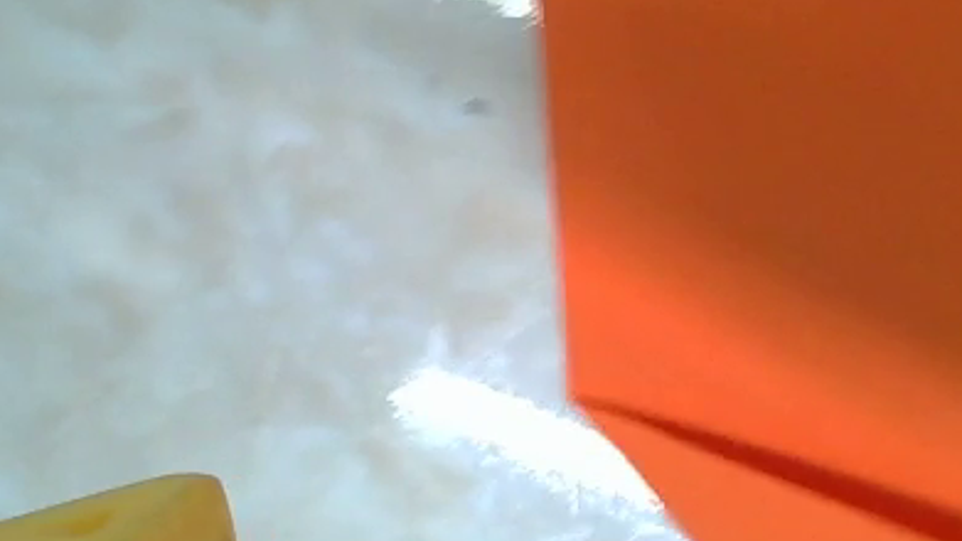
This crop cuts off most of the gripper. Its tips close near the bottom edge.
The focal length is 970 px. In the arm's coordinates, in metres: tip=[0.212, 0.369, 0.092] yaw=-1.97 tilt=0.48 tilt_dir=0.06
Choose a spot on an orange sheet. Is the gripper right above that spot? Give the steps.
Orange sheet: pixel (852, 77)
Where the gripper would land: (730, 340)
Error right in the image ≈ 0.021 m
Error up in the image ≈ 0.047 m
Image right, in the arm's axes = (cos(yaw), sin(yaw)) = (cos(-1.97), sin(-1.97)) = (-0.389, -0.921)
Image up, in the arm's axes = (-sin(yaw), cos(yaw)) = (0.921, -0.389)
Move = error right · image right + error up · image up = 0.021 · (-0.389, -0.921) + 0.047 · (0.921, -0.389) = (0.035, -0.038) m
Target = tip + move = (0.212, 0.369) + (0.035, -0.038) = (0.247, 0.331) m
Distance to move = √(0.035² + (-0.038)²) = 0.052 m
Lined up (within 0.02 m)? 0.052 ≥ 0.02, so no
